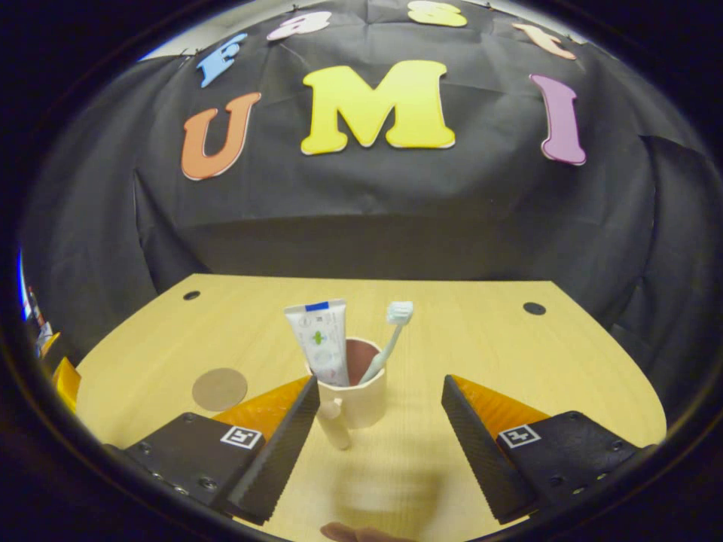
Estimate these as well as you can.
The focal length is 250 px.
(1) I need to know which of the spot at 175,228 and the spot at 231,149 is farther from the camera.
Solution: spot at 175,228
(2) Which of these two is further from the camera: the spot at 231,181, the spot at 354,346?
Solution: spot at 231,181
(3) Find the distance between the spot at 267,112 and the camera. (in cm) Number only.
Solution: 47.0
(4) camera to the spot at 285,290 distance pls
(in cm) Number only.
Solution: 53.2
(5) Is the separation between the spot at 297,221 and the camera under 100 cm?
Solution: yep
